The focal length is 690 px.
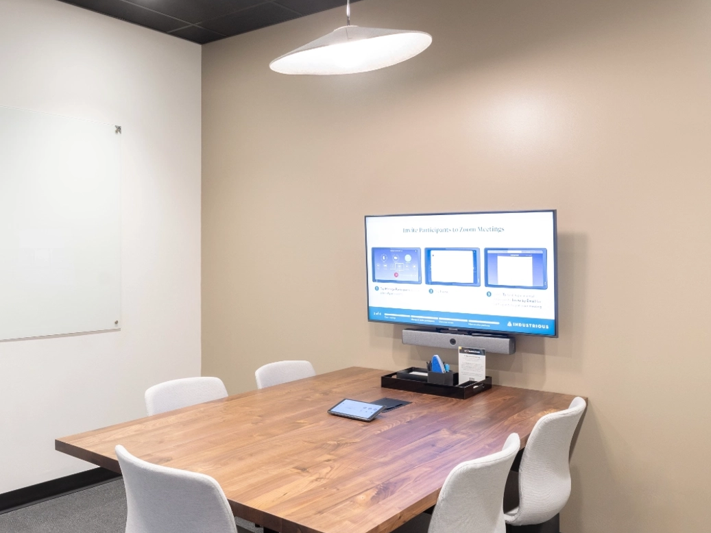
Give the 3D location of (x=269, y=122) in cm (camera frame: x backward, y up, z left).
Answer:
(-455, 97, 59)

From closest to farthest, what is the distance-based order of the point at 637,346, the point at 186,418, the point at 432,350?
the point at 186,418
the point at 637,346
the point at 432,350

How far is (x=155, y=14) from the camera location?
4.25m

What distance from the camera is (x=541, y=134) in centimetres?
355

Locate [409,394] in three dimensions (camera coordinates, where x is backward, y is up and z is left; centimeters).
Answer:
(-344, -62, -25)

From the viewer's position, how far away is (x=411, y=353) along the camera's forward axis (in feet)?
13.0

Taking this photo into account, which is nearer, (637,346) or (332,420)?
(332,420)

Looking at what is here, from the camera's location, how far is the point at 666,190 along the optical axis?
10.7ft

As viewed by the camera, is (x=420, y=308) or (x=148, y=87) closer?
(x=420, y=308)

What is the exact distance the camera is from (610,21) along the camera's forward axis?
11.0 feet

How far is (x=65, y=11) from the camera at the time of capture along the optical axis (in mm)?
3993

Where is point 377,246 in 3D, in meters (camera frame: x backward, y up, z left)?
(-3.93, 0.12, -0.11)

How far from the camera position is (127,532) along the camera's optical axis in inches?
81.2

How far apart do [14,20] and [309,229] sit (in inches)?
84.7

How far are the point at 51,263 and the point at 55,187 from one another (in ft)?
1.52

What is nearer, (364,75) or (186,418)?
(186,418)

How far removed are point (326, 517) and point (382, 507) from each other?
175 millimetres

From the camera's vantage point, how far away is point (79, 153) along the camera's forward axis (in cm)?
409

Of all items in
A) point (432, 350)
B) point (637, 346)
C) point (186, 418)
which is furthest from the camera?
point (432, 350)

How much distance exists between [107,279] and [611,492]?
10.0ft

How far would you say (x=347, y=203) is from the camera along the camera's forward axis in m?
4.21

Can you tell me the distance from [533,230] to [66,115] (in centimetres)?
278

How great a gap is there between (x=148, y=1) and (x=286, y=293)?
2.02 metres
